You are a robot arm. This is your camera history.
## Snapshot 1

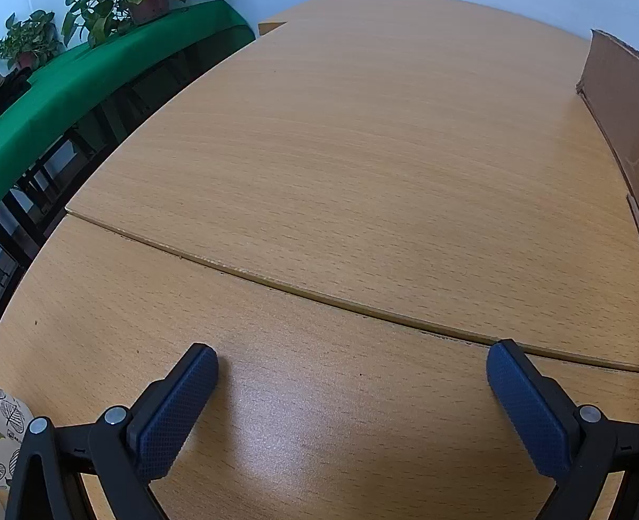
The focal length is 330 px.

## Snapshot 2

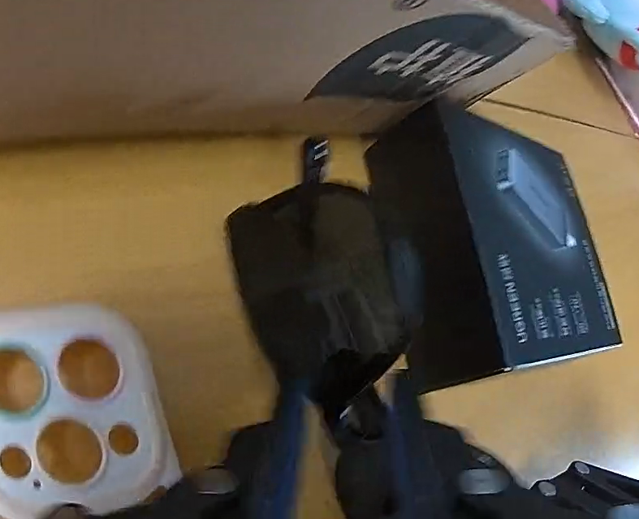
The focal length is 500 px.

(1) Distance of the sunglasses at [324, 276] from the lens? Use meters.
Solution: 0.136
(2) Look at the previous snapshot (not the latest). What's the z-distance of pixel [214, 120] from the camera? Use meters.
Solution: 0.210
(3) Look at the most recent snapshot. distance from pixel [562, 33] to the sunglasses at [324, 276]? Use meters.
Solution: 0.147
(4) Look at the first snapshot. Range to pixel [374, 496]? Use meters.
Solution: 0.083
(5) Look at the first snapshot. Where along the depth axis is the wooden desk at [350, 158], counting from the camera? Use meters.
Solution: 0.171
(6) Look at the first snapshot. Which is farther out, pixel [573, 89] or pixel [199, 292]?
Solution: pixel [573, 89]
